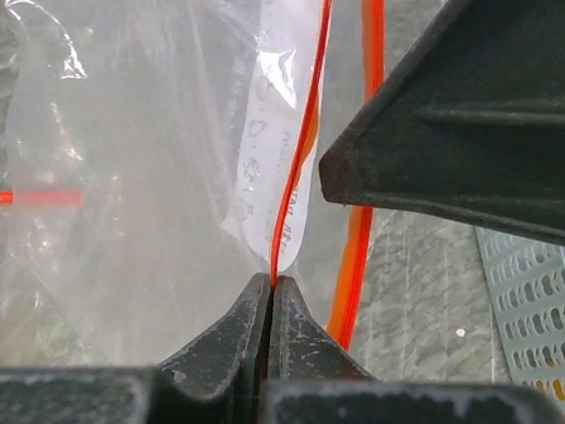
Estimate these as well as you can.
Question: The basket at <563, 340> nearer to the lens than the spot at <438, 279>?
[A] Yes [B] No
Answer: [A]

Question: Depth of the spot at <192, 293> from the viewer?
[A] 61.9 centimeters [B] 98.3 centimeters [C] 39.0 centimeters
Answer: [C]

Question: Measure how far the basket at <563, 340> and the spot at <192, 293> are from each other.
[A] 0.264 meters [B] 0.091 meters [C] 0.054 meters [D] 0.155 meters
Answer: [A]

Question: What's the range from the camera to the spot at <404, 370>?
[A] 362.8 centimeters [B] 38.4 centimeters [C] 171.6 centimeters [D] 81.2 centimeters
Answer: [B]

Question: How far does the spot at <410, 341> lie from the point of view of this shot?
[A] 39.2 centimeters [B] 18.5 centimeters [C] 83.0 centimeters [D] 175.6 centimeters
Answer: [A]

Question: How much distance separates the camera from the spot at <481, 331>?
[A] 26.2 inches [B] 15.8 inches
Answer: [B]

